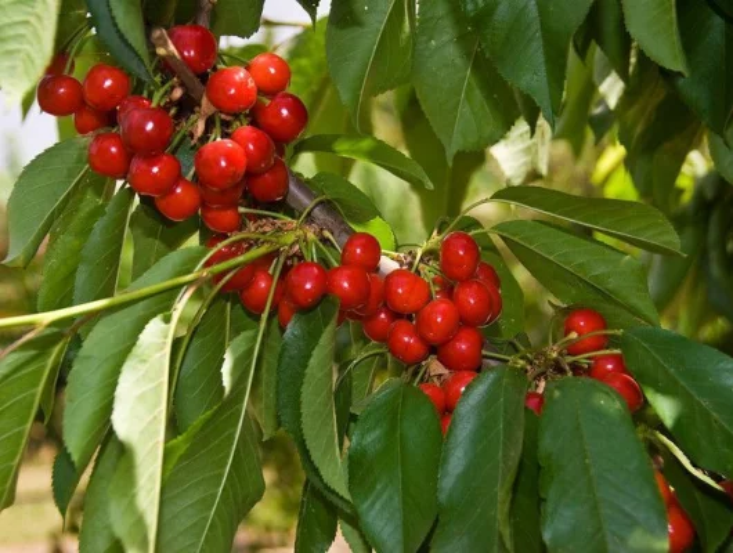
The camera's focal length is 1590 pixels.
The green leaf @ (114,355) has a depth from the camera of 0.604 m.
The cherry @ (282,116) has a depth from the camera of 0.665 m.
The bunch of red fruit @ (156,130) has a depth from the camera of 0.625 m.
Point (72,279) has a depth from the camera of 0.693 m.
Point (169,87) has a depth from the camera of 0.649 m.
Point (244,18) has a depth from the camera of 0.693 m.
